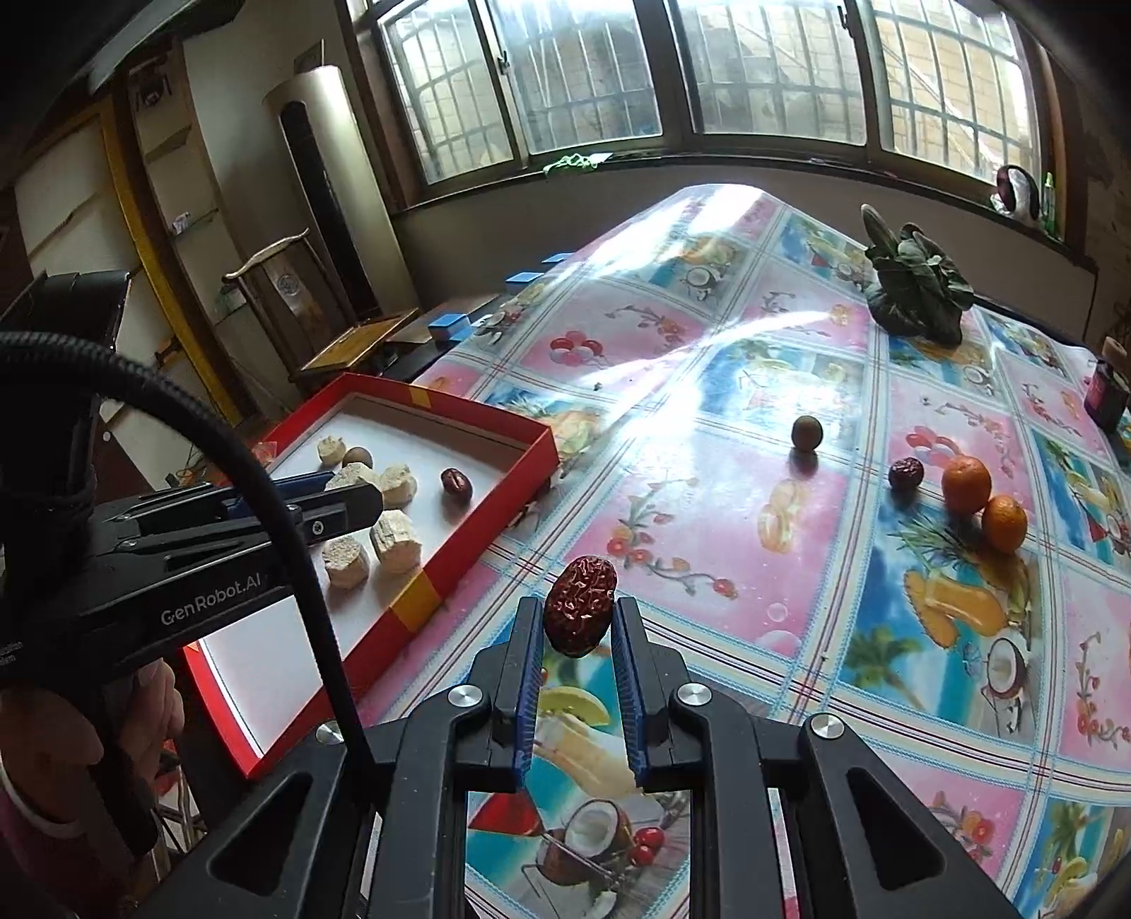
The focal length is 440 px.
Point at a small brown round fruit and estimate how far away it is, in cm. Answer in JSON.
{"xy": [806, 435], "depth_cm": 23.4}
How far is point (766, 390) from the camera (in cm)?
29.0
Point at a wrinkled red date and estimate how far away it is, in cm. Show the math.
Location: (579, 601)
Opposite edges: (571, 657), (585, 556)
Span in pixels = sqrt((585 - 571)**2 + (657 - 556)**2) = 102 px
Actual span ~ 3.0 cm
Distance = focal length * actual span / span in pixels = 440 * 3.0 / 102 = 12.9 cm
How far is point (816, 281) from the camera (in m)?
0.39
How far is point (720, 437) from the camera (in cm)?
26.8
